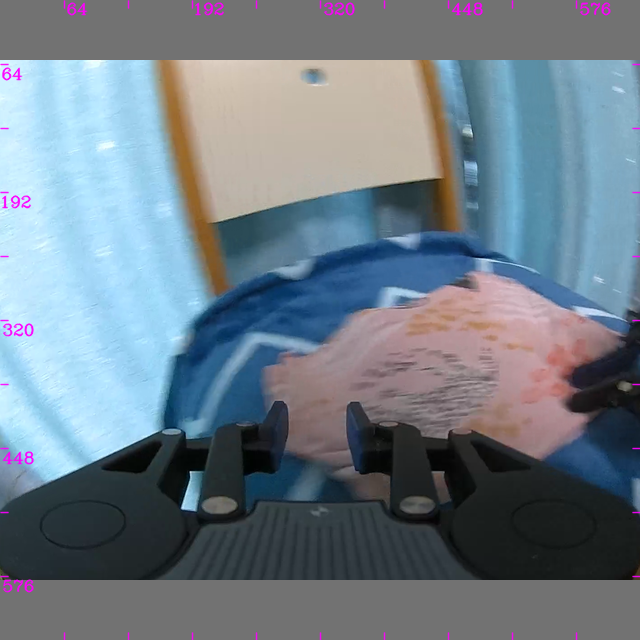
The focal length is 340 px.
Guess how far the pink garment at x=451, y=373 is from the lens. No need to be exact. 23 cm, roughly.
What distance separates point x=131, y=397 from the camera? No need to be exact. Roughly 41 cm.
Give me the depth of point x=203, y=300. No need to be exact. About 47 cm from the camera.
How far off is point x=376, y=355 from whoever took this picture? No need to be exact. Approximately 26 cm.
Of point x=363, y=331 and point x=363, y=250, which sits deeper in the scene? Point x=363, y=250 is more distant.
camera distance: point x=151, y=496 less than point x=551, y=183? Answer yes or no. yes
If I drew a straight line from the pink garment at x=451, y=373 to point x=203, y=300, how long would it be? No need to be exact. About 36 cm, straight-line.
